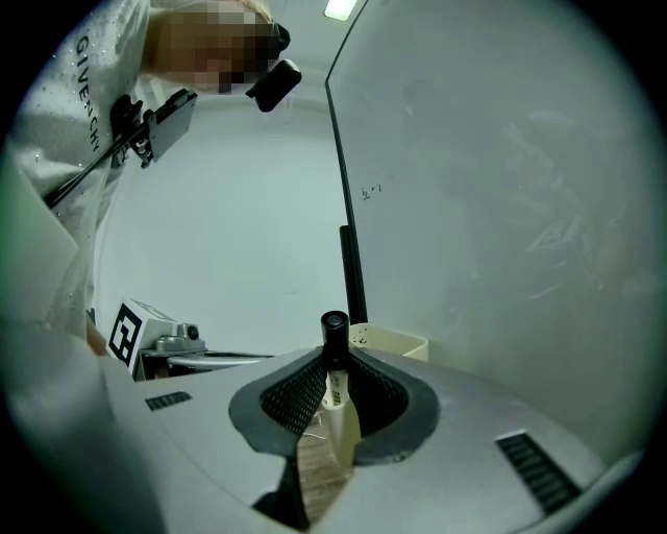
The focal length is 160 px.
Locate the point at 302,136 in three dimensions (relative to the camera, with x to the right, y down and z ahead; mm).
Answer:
(-364, -1499, 1494)

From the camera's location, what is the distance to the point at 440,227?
0.122 meters

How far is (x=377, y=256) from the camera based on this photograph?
208 millimetres

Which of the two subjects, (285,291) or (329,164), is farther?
(329,164)

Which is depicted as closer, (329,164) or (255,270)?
(255,270)

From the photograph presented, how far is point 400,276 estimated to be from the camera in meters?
0.170

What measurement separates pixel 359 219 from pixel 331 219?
49.21 inches

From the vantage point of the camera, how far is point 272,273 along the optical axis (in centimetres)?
119.0

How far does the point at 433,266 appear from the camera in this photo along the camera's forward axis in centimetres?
13.1

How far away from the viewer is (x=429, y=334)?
0.432 feet

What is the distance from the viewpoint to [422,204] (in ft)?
0.449

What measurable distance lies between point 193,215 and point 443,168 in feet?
5.286

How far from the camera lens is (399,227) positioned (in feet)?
0.552

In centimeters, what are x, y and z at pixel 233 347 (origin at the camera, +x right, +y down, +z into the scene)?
(-76.7, 62.5, 100.6)

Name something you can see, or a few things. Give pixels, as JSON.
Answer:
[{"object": "whiteboard marker", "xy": [337, 402]}]

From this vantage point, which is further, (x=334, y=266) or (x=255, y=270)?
(x=334, y=266)

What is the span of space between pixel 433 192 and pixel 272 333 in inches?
50.84

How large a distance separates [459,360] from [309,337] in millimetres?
1260
